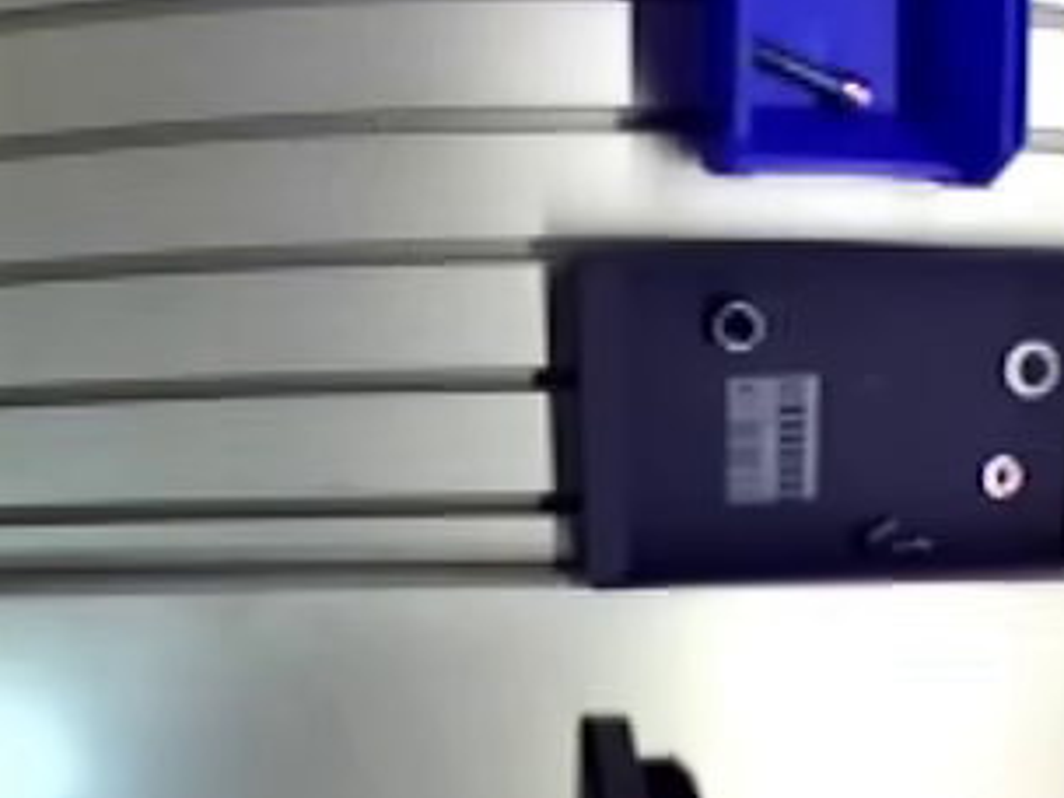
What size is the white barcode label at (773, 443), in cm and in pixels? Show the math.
Actual size ≈ 5.0 cm
Opposite edges: (773, 376), (773, 502)
Size in pixels = 502 − 376 = 126 px
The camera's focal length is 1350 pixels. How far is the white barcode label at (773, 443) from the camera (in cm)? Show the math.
Distance = focal length × actual size ÷ size in pixels = 1350 × 5.0 ÷ 126 = 53.6 cm
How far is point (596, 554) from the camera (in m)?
0.502
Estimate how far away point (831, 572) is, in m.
0.513
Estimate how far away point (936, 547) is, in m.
0.525
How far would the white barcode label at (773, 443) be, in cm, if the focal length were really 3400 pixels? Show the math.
Distance = focal length × actual size ÷ size in pixels = 3400 × 5.0 ÷ 126 = 134.9 cm
